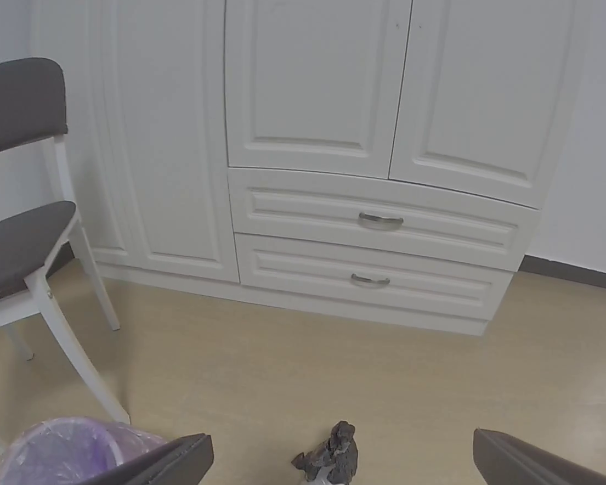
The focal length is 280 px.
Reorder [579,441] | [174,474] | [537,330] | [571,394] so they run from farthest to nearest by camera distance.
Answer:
[537,330] > [571,394] > [579,441] > [174,474]

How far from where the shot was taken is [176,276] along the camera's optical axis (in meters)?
0.968

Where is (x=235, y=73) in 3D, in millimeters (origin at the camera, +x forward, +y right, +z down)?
(626, -161, -394)

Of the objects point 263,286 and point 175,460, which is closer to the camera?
point 175,460

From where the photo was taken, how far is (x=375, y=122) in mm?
604

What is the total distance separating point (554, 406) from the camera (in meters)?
0.510

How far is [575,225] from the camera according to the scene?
0.985 meters

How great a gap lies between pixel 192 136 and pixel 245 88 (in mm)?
189

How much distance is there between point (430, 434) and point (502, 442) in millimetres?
613

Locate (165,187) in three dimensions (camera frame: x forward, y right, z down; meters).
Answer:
(0.802, -0.399, -0.168)

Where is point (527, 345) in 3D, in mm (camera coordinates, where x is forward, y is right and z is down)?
(728, 748, 318)

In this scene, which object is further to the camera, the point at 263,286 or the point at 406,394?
the point at 263,286

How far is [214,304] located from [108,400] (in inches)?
18.98

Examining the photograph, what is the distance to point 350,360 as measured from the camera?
71.6 cm

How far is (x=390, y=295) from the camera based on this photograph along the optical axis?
0.780 meters

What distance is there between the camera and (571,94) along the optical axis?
0.441 meters

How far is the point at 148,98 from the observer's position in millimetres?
695

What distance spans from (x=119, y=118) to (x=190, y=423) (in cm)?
83.0

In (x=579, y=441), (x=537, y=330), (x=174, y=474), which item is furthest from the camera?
(x=537, y=330)

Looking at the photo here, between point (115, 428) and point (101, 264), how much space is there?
0.925 metres

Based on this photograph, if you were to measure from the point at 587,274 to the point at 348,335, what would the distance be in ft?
4.475

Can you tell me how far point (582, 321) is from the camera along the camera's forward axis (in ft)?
2.701

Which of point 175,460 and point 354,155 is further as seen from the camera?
point 354,155
